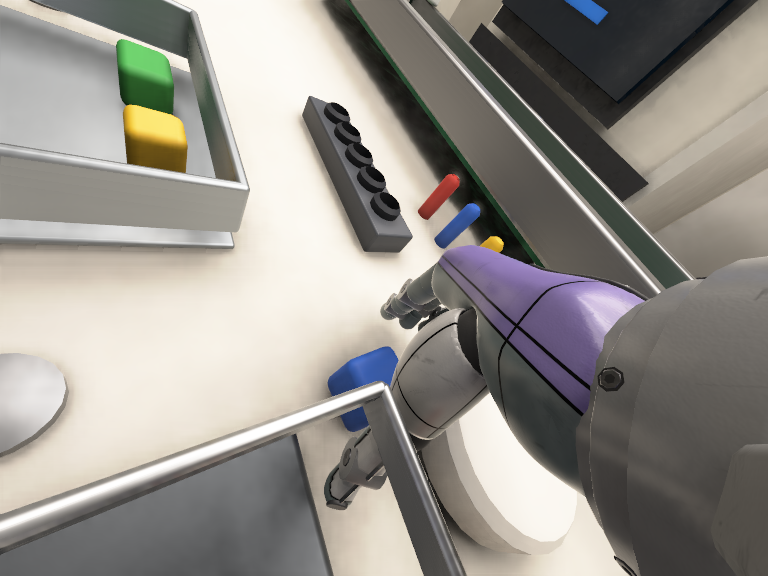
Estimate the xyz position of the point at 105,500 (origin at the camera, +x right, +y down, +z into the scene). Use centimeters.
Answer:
(-4.0, 3.1, 4.1)

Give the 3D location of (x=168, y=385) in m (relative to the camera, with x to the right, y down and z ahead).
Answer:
(-0.109, 0.049, 0.144)

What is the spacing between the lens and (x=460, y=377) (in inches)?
3.36

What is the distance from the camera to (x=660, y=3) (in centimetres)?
95.5

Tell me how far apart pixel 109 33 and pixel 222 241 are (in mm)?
249

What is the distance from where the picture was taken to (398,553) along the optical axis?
0.157 metres

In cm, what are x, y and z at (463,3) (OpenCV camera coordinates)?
(47.0, -168.2, 168.2)

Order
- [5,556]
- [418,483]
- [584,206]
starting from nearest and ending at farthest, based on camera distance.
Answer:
[418,483]
[5,556]
[584,206]

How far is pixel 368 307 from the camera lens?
24.5 cm

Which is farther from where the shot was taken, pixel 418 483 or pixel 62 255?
pixel 62 255

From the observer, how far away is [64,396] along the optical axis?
0.119m

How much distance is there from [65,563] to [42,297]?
11.3 centimetres

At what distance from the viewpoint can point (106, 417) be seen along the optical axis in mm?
126

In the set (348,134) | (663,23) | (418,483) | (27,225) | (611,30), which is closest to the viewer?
(418,483)

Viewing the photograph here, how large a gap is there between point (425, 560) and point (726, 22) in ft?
5.264

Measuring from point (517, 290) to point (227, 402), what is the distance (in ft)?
0.509

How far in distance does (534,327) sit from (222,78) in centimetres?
40.7

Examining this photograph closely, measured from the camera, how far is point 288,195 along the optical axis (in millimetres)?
268

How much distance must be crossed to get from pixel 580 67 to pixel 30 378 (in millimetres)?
1652

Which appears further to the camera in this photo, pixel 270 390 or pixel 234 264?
pixel 234 264

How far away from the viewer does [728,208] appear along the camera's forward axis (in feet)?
6.261

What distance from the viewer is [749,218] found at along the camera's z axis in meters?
1.846

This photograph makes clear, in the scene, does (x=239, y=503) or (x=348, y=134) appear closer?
(x=239, y=503)
